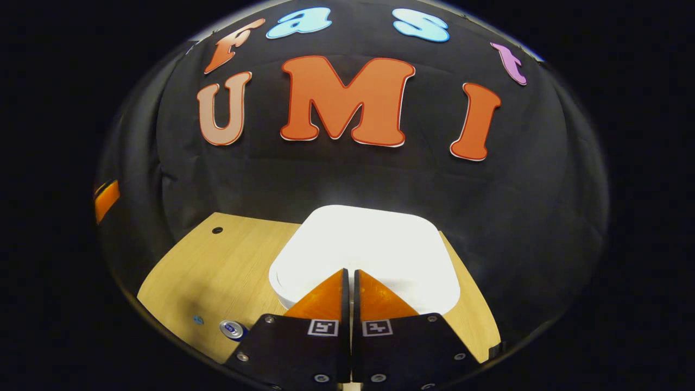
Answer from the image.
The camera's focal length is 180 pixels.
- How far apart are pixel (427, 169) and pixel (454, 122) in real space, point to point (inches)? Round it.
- 8 in
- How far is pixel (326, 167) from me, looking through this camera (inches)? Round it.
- 20 in
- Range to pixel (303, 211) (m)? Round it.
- 0.62 m
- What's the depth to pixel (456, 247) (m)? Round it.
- 0.64 m
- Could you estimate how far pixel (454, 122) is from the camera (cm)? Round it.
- 40 cm
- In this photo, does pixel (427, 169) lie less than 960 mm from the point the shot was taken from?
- Yes
